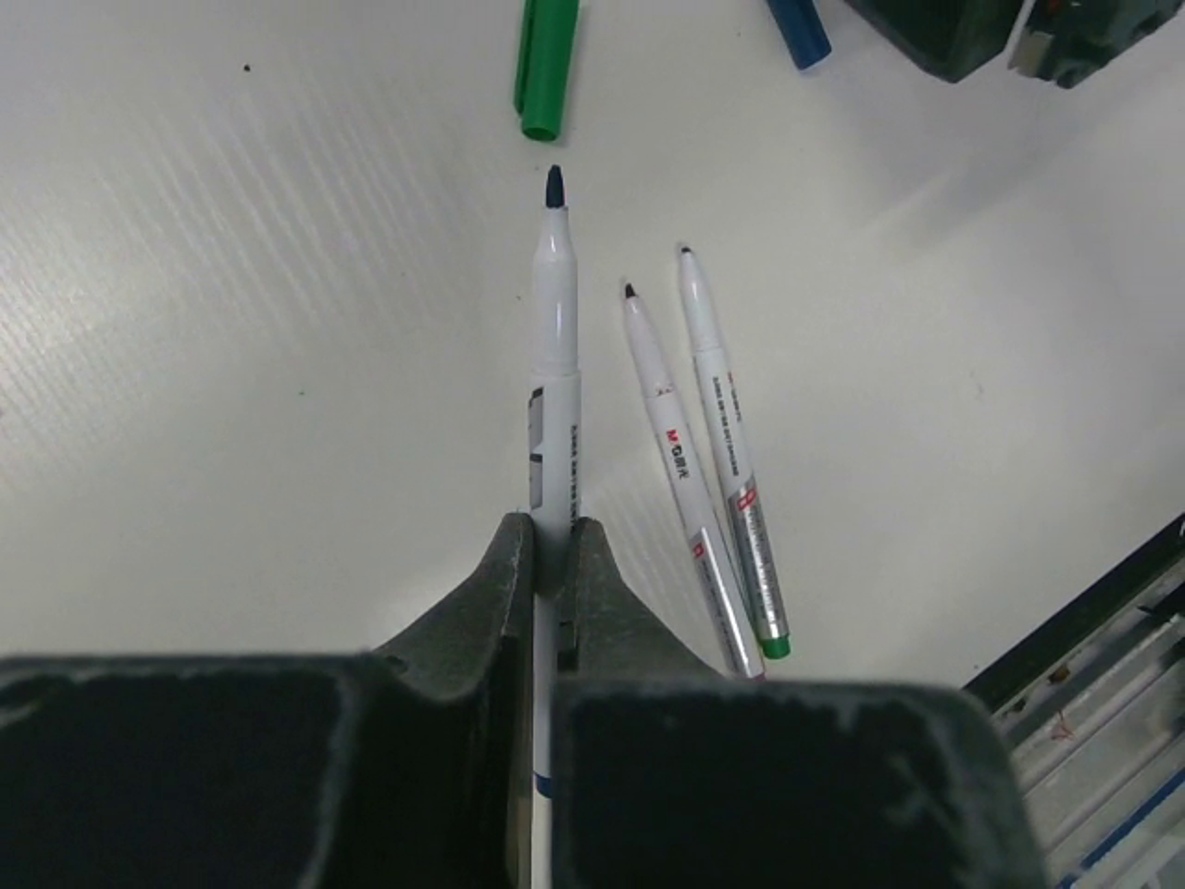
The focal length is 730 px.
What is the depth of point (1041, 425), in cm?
26.7
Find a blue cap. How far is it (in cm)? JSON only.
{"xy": [808, 41], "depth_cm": 22.2}
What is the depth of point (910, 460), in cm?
24.9
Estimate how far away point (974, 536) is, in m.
0.260
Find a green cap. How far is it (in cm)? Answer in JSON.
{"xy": [545, 36], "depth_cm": 19.5}
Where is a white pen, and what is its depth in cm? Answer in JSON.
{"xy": [713, 369], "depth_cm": 21.8}
